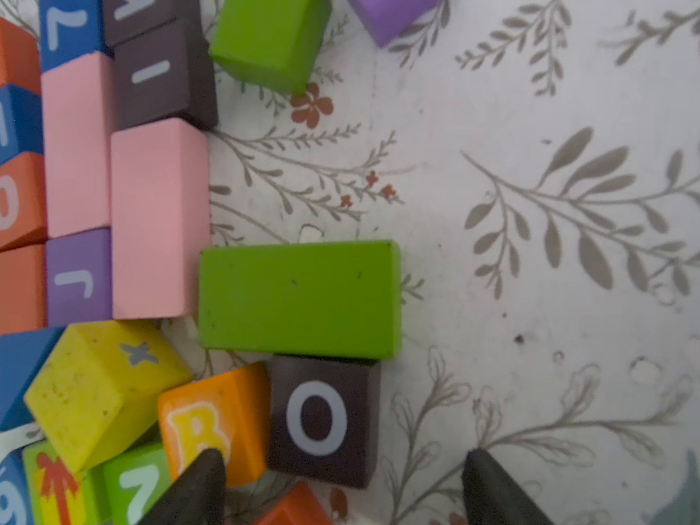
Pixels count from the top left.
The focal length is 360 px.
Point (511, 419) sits 9.7 centimetres from the camera.
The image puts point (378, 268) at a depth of 9.4 centimetres.
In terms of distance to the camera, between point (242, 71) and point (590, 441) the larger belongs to point (242, 71).
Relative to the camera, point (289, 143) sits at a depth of 12.1 centimetres.
